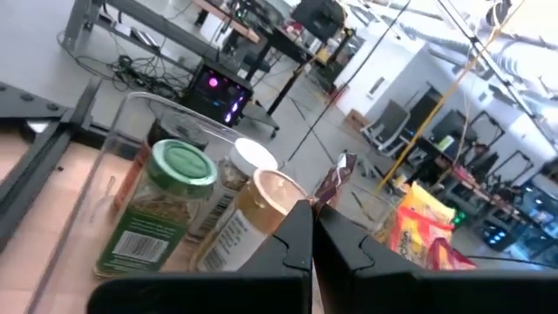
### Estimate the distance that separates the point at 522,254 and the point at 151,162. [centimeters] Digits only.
590.8

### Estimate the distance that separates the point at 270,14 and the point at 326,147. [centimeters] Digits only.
212.4

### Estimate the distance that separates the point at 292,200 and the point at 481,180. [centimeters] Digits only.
531.4

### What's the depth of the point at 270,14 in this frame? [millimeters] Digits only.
2436

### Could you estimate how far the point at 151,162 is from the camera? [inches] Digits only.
6.6

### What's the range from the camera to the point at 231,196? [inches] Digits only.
9.8

